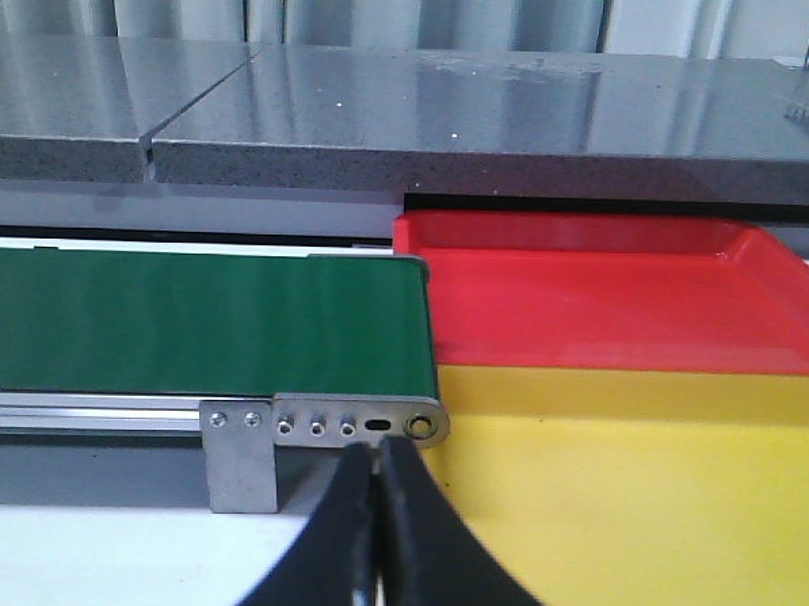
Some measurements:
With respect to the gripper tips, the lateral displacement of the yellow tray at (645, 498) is 13.4cm to the right.
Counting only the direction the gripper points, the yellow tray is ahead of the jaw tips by 19.2cm.
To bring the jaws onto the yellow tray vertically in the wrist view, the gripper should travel 14.1cm down.
